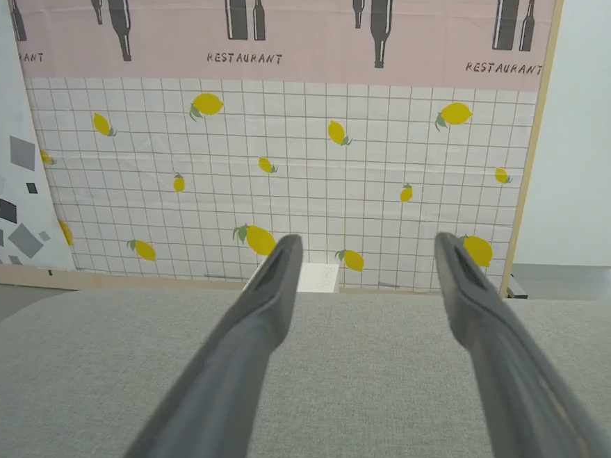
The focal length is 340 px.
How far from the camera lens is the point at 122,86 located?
887 mm

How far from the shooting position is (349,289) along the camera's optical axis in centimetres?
100.1

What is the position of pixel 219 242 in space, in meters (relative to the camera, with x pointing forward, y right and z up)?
(1.018, -0.241, -0.038)

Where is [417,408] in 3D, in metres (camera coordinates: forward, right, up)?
(0.258, 0.087, -0.140)

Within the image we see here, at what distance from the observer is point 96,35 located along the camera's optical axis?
2.778 feet

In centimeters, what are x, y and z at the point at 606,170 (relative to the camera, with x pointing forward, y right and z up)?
(89.1, 90.3, 17.6)

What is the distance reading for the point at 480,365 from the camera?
0.07 m

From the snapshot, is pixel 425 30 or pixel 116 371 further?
pixel 425 30

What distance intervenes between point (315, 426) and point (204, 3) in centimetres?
86.5

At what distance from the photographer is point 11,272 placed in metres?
1.19

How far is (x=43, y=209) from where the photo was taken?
3.505 ft

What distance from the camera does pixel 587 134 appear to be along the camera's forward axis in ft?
2.84

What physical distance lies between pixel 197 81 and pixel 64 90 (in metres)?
0.35

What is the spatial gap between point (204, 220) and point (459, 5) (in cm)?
82.5

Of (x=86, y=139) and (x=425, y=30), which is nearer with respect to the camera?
(x=425, y=30)

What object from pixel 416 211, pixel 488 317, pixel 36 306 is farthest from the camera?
pixel 416 211

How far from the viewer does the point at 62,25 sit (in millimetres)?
851

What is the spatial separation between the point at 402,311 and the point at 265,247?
2.124 feet

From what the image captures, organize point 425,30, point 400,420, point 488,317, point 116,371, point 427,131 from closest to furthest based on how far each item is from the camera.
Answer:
point 488,317, point 400,420, point 116,371, point 425,30, point 427,131

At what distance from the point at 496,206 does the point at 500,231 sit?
0.248ft

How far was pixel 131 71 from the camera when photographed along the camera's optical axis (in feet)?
2.85

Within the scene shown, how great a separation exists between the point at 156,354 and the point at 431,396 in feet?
0.83

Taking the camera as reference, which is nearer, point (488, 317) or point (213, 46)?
point (488, 317)
